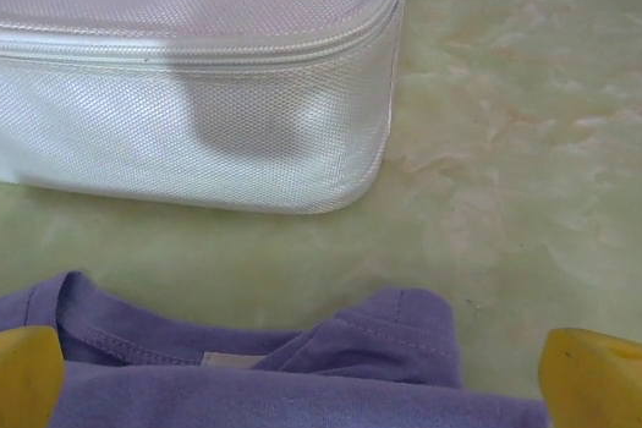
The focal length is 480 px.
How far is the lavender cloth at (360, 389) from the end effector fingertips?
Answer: 1.6 in
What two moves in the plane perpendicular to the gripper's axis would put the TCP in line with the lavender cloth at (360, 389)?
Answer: 0.6 in right and 1.4 in down
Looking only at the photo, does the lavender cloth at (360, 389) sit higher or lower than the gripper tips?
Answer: lower
